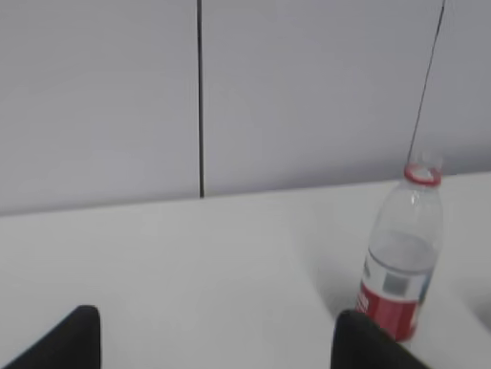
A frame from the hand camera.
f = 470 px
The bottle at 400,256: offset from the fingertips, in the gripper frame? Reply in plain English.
The gripper should go 5.8 in to the right, 3.9 in down and 9.7 in forward.
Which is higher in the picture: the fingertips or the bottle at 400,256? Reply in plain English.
The bottle at 400,256 is higher in the picture.
